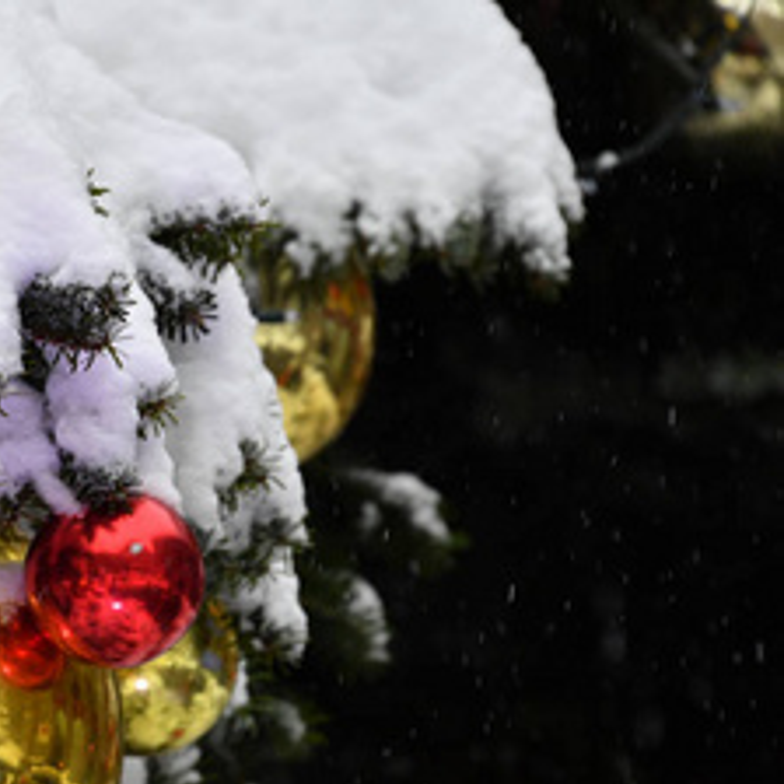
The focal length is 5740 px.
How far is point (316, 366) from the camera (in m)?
3.020
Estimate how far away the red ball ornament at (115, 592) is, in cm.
267.7
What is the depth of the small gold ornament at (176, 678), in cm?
288.4
